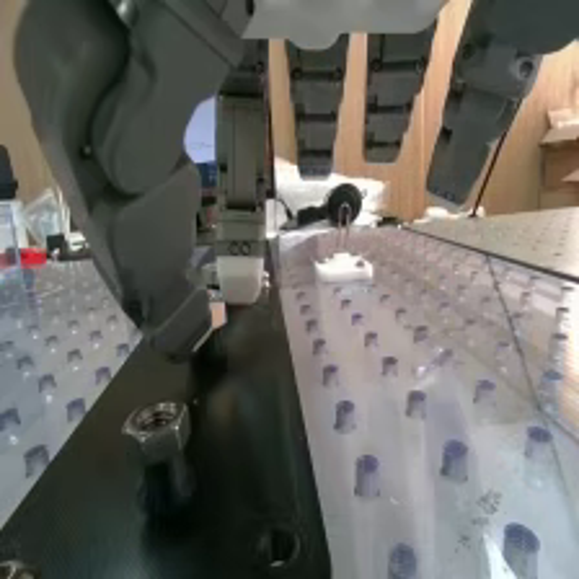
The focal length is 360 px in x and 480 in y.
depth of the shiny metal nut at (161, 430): 3 in.
